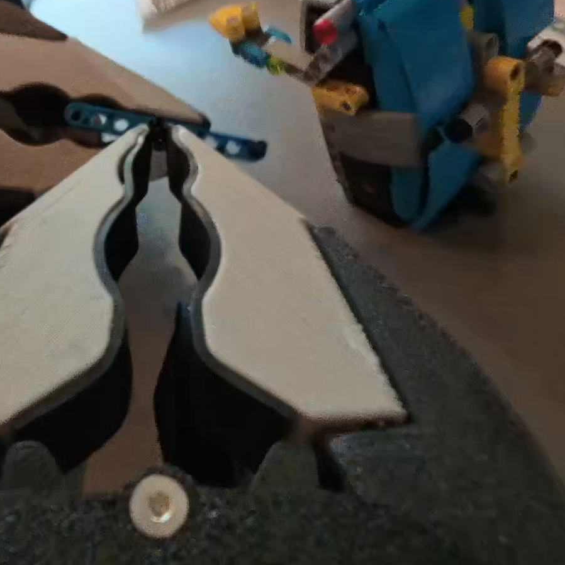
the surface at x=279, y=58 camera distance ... 187 millimetres
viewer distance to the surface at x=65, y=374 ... 67 millimetres
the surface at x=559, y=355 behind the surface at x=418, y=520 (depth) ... 138 millimetres
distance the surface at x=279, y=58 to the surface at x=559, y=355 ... 139 millimetres
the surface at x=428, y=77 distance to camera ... 160 millimetres
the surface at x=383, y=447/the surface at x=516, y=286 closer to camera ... the surface at x=383, y=447
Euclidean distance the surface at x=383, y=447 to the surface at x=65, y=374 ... 41 millimetres
